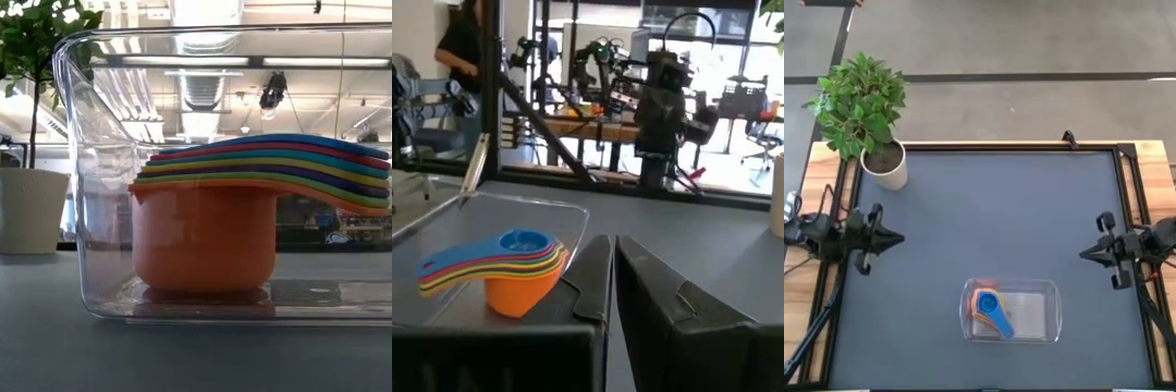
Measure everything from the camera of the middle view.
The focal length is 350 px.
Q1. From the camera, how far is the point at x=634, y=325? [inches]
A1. about 3.2 in

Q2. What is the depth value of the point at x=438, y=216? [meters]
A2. about 0.607 m

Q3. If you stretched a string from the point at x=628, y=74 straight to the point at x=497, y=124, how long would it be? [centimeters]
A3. about 32.7 cm

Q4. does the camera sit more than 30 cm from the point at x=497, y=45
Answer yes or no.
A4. yes

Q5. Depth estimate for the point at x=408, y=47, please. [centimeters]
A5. about 323.6 cm

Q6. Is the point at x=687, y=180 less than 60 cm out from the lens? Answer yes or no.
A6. no

